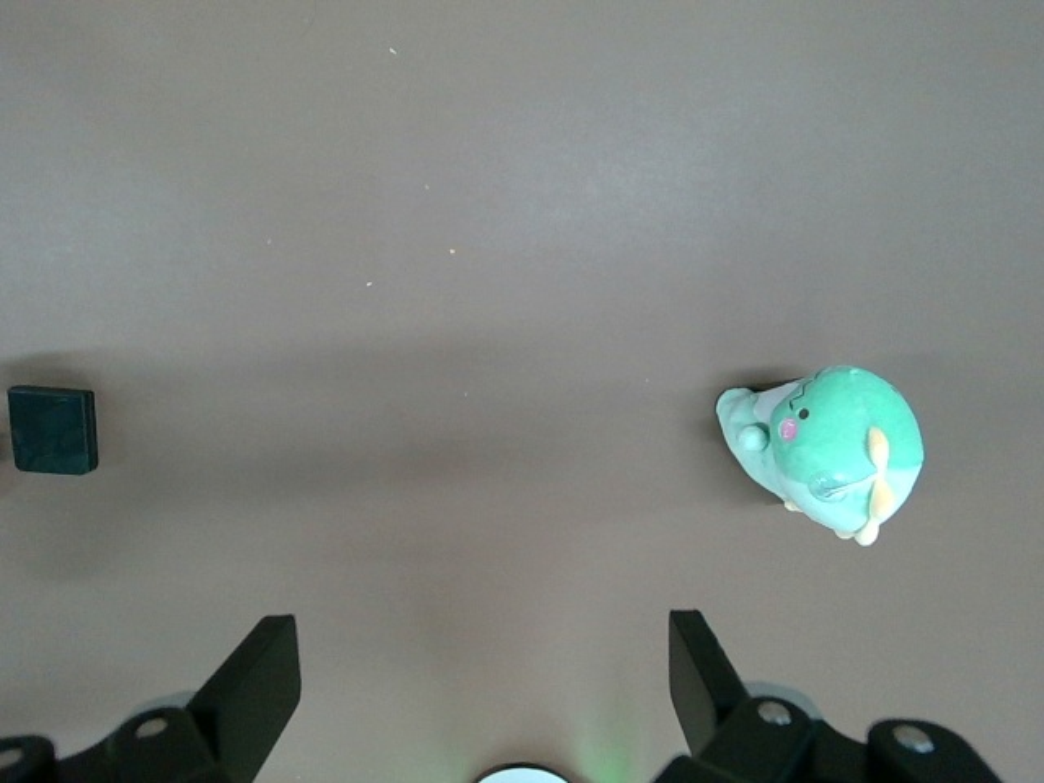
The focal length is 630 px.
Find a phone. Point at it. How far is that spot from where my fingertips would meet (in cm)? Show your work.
Where the fingertips would meet: pixel (484, 624), depth: about 16.4 cm
Phone: pixel (51, 428), depth: about 59.9 cm
Ahead = object depth - fingertip depth = 59.9 - 16.4 = 43.5 cm
Right of the fingertips: about -44.4 cm
Down from the fingertips: about -2.7 cm
Total distance = sqrt(ahead^2 + right^2 + down^2) = sqrt(43.5^2 + (-44.4)^2 + (-2.7)^2) = 62.2 cm
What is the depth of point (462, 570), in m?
0.65
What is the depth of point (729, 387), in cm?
60.5
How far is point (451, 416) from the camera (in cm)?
61.4
